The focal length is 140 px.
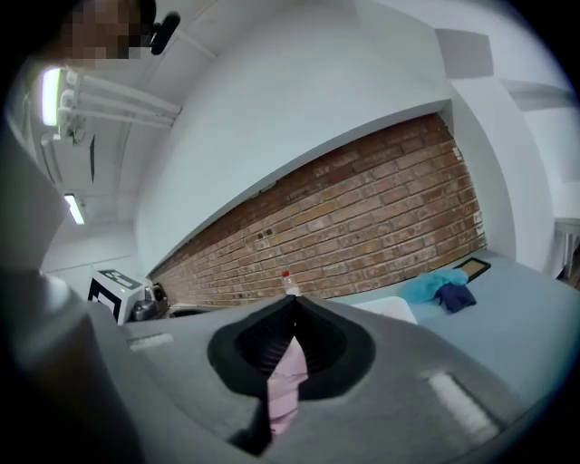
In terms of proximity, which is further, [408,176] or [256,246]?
[256,246]

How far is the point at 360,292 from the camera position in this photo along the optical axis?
23.43 inches

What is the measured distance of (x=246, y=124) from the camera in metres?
0.607

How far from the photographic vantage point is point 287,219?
71.5 cm

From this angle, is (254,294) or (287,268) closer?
(287,268)

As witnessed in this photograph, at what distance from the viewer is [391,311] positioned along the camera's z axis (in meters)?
0.182

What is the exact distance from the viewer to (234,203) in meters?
0.741

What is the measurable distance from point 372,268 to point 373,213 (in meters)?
0.251

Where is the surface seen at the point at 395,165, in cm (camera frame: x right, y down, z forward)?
(43.9, -27.0, 48.2)

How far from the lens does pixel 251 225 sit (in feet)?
2.684

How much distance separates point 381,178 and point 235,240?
91.7 cm

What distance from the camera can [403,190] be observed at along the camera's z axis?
0.482m

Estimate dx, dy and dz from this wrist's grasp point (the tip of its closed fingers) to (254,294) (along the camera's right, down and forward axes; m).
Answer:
(-0.267, 0.407, 0.771)

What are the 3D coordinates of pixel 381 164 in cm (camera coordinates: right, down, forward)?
(38.3, -27.5, 50.5)

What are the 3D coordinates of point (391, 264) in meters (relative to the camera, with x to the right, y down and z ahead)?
(0.439, 0.163, 0.527)

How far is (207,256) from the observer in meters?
1.062

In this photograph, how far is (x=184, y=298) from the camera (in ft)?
4.900

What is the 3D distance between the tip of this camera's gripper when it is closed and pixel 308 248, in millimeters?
585

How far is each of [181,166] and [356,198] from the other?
1.340 metres

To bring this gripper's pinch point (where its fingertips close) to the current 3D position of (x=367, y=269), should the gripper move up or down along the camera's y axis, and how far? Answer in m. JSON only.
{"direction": "down", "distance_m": 0.140}

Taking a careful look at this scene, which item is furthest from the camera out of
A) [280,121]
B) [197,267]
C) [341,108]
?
[197,267]

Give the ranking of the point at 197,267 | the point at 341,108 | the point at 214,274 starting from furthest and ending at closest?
the point at 197,267 > the point at 214,274 > the point at 341,108

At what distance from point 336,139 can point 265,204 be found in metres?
0.491

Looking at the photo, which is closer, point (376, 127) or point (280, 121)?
point (376, 127)

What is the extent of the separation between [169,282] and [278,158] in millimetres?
2561

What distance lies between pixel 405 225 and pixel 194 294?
1.988m

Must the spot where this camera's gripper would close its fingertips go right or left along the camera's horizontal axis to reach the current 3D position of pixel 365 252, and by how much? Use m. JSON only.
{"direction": "right", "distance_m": 0.332}
